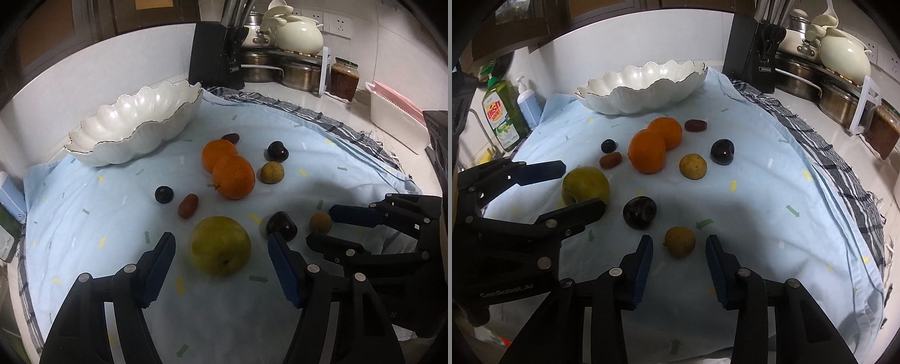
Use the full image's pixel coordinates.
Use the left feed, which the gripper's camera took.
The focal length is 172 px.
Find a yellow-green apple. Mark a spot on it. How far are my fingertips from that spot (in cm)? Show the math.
Where the fingertips would meet: at (221, 235), depth ≈ 13.1 cm
Yellow-green apple: at (220, 246), depth ≈ 11.0 cm
Forward = object depth - fingertip depth = 11.0 - 13.1 = -2.1 cm
Right of the fingertips ≈ -0.1 cm
Down from the fingertips ≈ 0.2 cm
Distance = √(forward² + right² + down²) = √((-2.1)² + (-0.1)² + 0.2²) = 2.1 cm
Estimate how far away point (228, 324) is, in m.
0.10
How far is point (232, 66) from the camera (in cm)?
38.4
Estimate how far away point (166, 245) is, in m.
0.10
